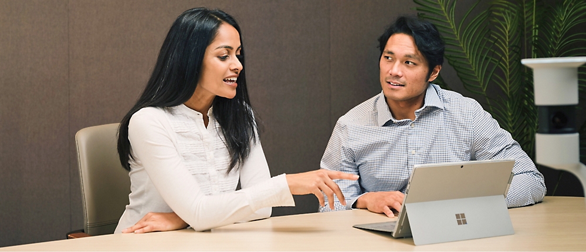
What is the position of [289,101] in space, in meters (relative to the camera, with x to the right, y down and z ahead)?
(-0.02, -0.16, 3.66)

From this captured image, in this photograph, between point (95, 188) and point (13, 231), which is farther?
point (13, 231)

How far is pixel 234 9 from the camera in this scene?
11.3ft

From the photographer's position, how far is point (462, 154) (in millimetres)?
2375

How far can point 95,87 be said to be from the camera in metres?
3.13

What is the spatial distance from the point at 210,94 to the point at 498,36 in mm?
2491

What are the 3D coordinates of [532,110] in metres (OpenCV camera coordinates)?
(1.41, -0.09, 3.31)

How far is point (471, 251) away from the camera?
1.39 meters

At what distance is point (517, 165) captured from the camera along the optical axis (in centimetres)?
226

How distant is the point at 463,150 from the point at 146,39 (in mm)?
1876

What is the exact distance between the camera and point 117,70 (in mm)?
3184

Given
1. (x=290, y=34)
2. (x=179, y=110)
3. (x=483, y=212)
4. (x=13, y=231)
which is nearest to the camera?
(x=483, y=212)

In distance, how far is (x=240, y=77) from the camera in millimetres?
2111

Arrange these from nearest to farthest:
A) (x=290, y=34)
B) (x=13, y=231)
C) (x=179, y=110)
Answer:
(x=179, y=110) < (x=13, y=231) < (x=290, y=34)

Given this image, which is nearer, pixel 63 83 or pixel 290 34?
pixel 63 83

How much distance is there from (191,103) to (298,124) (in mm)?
1709

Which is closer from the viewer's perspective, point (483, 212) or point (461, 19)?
point (483, 212)

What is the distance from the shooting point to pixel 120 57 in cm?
318

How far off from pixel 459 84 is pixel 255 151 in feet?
7.17

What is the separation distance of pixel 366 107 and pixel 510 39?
52.9 inches

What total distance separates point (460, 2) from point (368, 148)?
1879 mm

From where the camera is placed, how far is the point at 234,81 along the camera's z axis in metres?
2.03

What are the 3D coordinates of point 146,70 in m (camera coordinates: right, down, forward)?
(-0.84, -0.32, 3.25)
